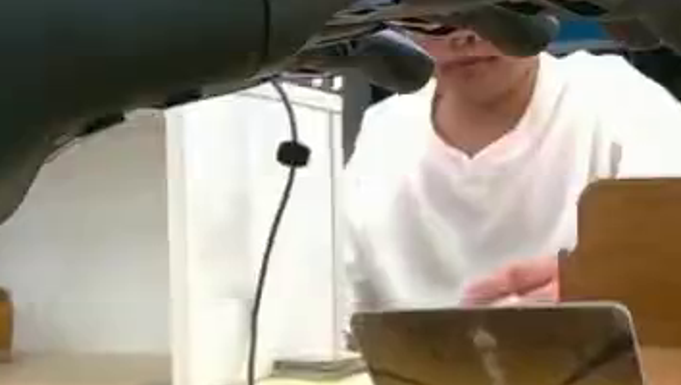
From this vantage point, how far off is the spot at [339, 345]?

The camera is 77.8 centimetres from the spot at [339, 345].

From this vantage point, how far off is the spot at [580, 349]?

The camera is 14.0 centimetres from the spot at [580, 349].

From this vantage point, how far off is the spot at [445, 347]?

The camera is 15.5 centimetres from the spot at [445, 347].

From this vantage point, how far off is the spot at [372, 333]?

The camera is 16.1 centimetres from the spot at [372, 333].

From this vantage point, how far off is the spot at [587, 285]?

The camera is 30.4 centimetres from the spot at [587, 285].

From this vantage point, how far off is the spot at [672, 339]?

The camera is 28.9 centimetres from the spot at [672, 339].

